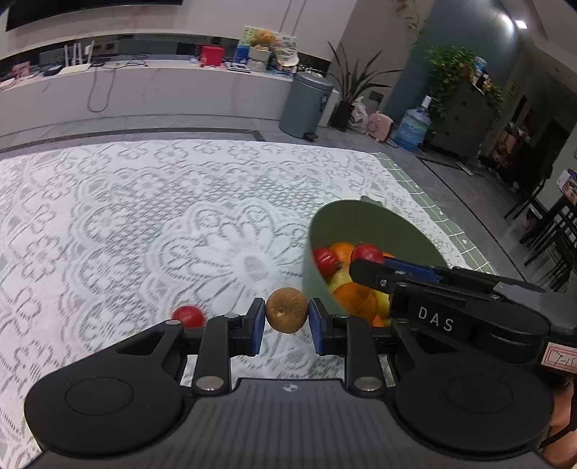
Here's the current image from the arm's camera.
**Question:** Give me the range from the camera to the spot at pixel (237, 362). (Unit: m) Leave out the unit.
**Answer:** 0.233

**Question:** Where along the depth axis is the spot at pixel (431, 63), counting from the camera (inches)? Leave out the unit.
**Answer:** 77.5

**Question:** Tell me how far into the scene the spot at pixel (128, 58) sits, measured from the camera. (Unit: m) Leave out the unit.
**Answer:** 1.166

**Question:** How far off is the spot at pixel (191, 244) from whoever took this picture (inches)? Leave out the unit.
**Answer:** 12.3

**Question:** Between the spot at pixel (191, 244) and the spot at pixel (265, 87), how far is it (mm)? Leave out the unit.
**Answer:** 1576

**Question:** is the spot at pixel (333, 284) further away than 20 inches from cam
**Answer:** no

